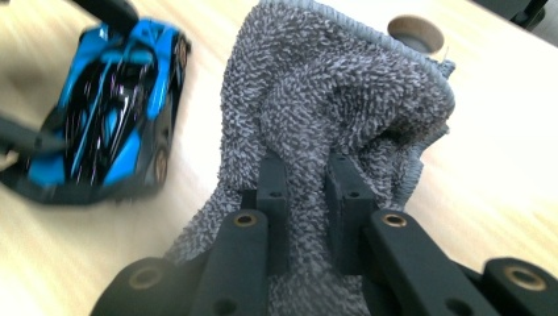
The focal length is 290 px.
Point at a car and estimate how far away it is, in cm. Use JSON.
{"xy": [111, 119], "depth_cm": 15.2}
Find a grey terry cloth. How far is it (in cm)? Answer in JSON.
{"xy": [330, 88], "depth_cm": 8.1}
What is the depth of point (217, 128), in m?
0.190
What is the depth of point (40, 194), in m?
0.131
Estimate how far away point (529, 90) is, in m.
0.222
